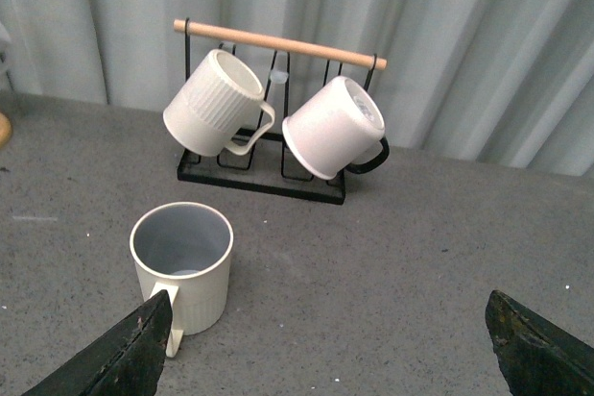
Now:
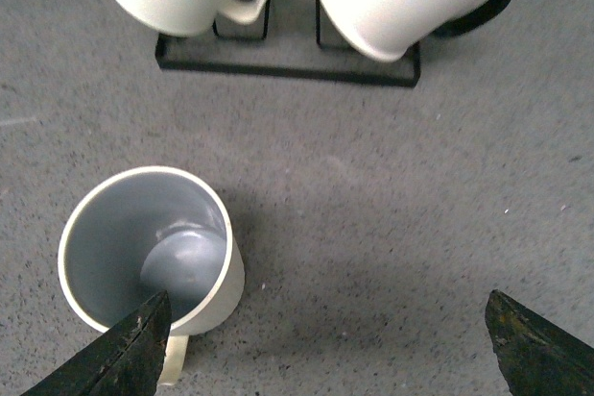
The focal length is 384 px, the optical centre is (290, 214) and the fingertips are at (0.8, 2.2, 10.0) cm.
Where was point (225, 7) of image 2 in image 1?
[228, 145]
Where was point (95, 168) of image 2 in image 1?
[125, 230]
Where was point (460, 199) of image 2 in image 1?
[372, 267]
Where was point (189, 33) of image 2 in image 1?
[206, 155]
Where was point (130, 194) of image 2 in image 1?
[164, 223]
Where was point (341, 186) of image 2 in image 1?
[294, 254]
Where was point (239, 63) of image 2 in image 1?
[230, 179]
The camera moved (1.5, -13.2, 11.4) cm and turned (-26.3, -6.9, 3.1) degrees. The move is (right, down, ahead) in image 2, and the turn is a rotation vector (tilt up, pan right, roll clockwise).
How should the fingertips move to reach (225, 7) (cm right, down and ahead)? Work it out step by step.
In image 1: (228, 145)
Lens distortion: small
Without the rotation = (228, 145) rotated by (26.3, 6.9, -3.1) degrees = (257, -64)
Disparity in y = -64 - 7 = -71 px
Pixels from centre = -64 - 214 = -278 px
Depth = (focal length * move down - pixels from centre * move ahead) / disparity = (384 * (-13.2) - (-278) * 11.4) / (-71) = (-5068.8 - (-3169.2)) / (-71) = -1899.6 / (-71) = 26.8 cm
Right of the camera ≈ -4.6 cm
Down from the camera ≈ -14.6 cm
From the fingertips = (right, down, depth) - fingertips = (-4.6, -14.6, 26.8) - (0.8, 2.2, 10.0) = (-5.4, -16.8, 16.8) cm
Would closing now pinch that exact spot? no
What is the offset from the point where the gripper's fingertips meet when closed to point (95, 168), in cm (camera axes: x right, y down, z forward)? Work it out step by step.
In image 1: (125, 230)
Lens distortion: small
Without the rotation = (125, 230) rotated by (26.3, 6.9, -3.1) degrees = (163, 56)
Disparity in y = 56 - 168 = -112 px
Pixels from centre = 56 - 214 = -158 px
Depth = (focal length * move down - pixels from centre * move ahead) / disparity = (384 * (-13.2) - (-158) * 11.4) / (-112) = (-5068.8 - (-1801.2)) / (-112) = -3267.6 / (-112) = 29.2 cm
Right of the camera ≈ -15.0 cm
Down from the camera ≈ -3.5 cm
From the fingertips = (right, down, depth) - fingertips = (-15.0, -3.5, 29.2) - (0.8, 2.2, 10.0) = (-15.8, -5.7, 19.2) cm
Would closing now pinch that exact spot? no
